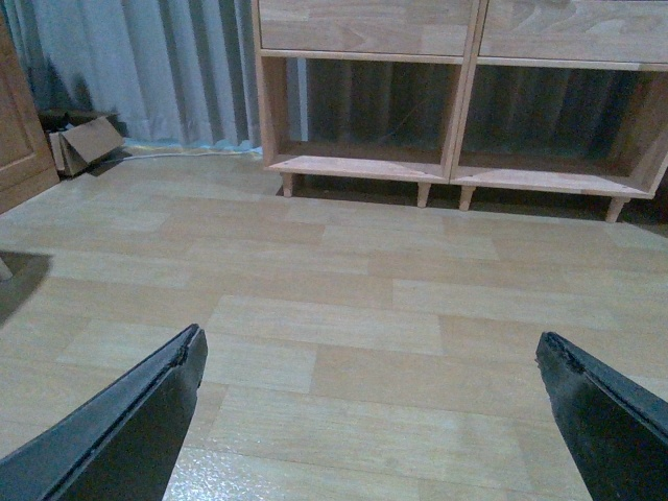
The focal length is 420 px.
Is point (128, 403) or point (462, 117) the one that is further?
point (462, 117)

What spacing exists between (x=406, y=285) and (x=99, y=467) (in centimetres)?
95.9

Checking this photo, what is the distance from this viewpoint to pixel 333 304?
94.3 centimetres

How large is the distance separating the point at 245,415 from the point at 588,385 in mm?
684

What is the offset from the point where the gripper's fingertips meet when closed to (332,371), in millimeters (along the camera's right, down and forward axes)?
(-11, 195, 681)

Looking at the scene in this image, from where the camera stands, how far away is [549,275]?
3.385ft

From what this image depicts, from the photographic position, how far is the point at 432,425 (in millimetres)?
683

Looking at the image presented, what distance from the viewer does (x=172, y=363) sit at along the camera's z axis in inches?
3.29

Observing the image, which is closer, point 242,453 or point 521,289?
point 242,453

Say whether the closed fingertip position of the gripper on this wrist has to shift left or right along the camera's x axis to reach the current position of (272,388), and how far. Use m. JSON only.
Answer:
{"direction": "left", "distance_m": 0.117}

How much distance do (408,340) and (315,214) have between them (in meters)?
0.583

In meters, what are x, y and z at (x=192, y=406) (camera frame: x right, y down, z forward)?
(-0.032, 0.034, 0.094)

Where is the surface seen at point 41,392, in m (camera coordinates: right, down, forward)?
(-0.509, 0.239, 0.719)

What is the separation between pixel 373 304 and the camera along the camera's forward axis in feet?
3.098

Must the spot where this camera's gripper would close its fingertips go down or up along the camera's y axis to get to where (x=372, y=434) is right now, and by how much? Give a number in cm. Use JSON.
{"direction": "down", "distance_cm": 26.6}

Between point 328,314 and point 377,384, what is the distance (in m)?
0.209

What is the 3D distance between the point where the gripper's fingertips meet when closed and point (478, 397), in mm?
716

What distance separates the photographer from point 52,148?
4.983 feet

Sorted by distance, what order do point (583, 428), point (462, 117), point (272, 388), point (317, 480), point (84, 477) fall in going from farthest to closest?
point (462, 117) > point (272, 388) > point (317, 480) > point (583, 428) > point (84, 477)

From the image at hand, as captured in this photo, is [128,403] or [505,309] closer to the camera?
[128,403]

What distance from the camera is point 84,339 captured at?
2.716 ft

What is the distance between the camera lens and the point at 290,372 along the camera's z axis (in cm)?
77.9

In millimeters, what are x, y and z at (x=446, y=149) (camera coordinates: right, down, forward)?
(347, -326, 1276)

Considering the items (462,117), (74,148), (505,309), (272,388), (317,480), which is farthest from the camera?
(74,148)

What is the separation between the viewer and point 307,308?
0.929m

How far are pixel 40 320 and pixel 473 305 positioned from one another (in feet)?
3.086

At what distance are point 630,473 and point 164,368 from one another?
0.088 m
